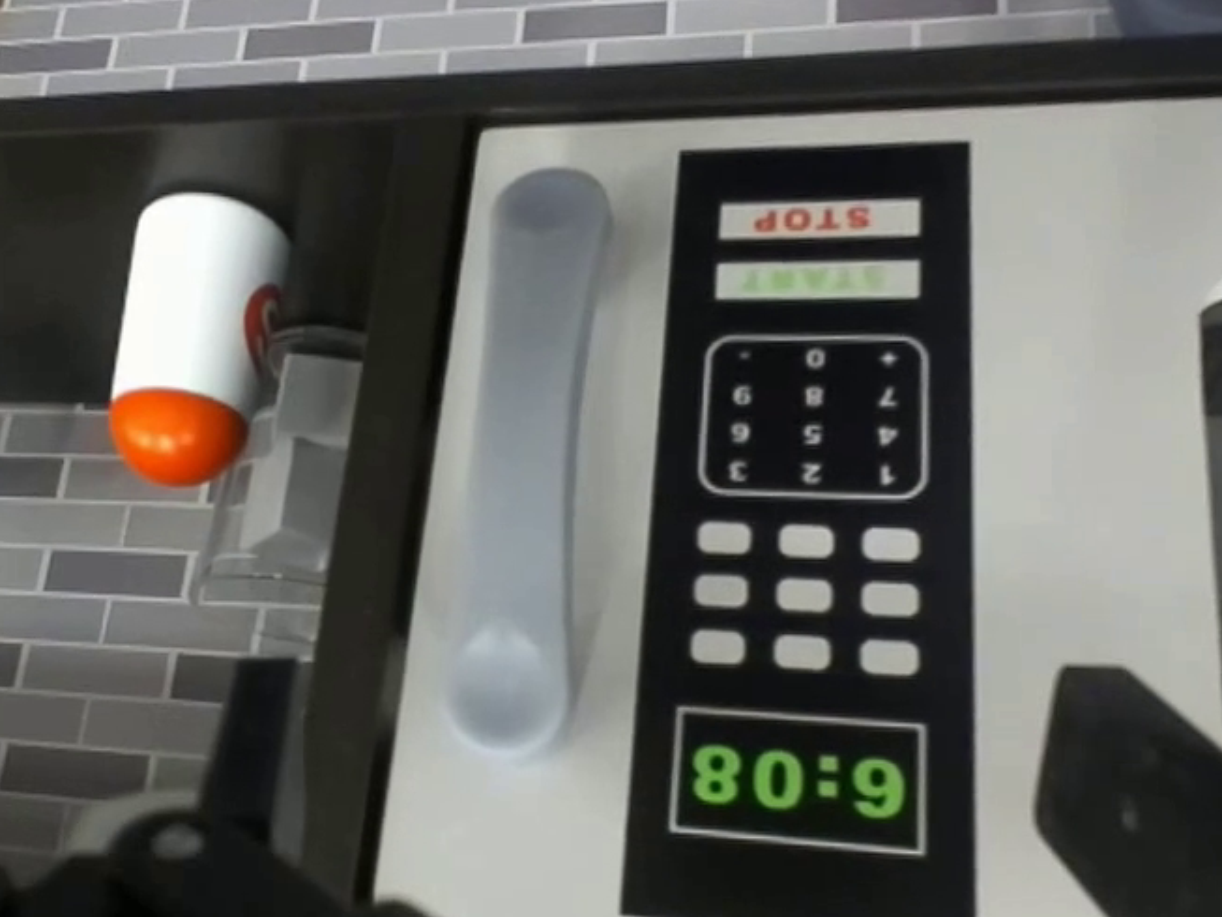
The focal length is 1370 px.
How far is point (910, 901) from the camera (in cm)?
19.3
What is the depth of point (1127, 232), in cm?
21.8
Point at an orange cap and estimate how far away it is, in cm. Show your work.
Position in the image: (176, 433)
Edges: (113, 436), (246, 436)
Size in pixels = 246 − 113 = 133 px
Physical size ≈ 2.7 cm
Depth = focal length × physical size ÷ size in pixels = 1370 × 2.7 ÷ 133 = 27.8 cm
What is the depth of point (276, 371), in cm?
34.3
